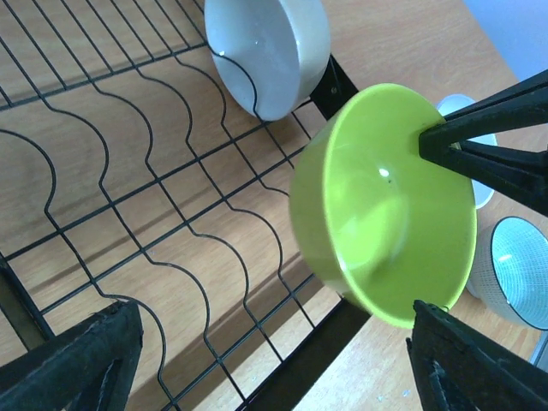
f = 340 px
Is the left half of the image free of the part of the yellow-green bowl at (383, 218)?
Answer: yes
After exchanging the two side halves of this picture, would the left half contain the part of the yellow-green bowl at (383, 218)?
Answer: yes
